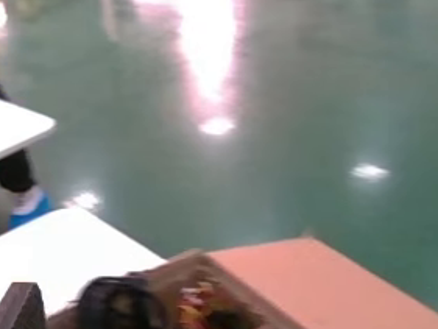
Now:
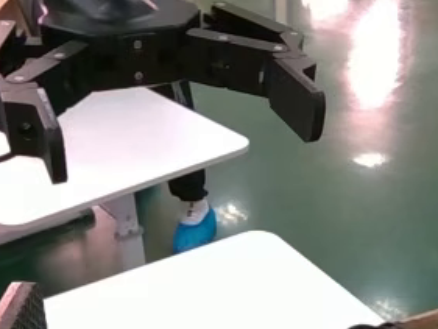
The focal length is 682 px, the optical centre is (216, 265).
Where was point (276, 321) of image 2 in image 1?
hidden
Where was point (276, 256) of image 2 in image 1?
[83, 230]
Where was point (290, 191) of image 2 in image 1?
[126, 167]
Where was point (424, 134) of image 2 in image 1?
[251, 96]
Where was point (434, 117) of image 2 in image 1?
[258, 79]
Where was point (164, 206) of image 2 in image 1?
out of view
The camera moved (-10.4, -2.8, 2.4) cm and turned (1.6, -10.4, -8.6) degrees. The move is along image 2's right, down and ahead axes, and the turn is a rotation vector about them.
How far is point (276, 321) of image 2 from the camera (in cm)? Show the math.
Match in image 1: hidden, so can't triangulate
Depth ≈ 100.4 cm
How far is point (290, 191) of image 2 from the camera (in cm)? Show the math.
Match in image 1: (126, 167)
Lens distortion: small
Without the rotation = (126, 167) rotated by (-1.6, 10.4, 8.6) degrees = (264, 184)
Parallax in x = 264 − 290 = -26 px
Pixels from centre = 264 − 216 = 48 px
Depth = (focal length × move right − pixels from centre × move ahead) ÷ parallax = (682 × (-10.4) − 48 × 2.4) ÷ (-26) = (-7092.8 − 115.2) ÷ (-26) = -7208 ÷ (-26) = 277.2 cm
